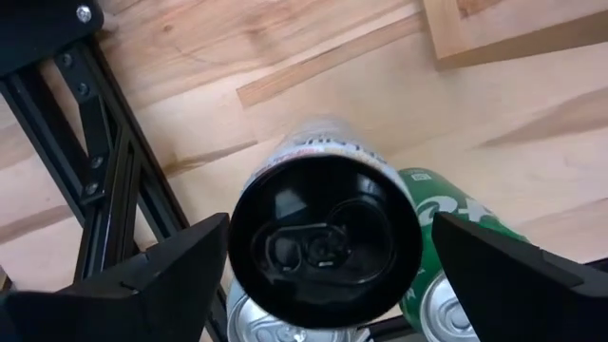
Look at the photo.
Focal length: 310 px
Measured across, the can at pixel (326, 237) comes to 5.7cm.
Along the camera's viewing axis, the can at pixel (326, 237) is 9.5cm out.
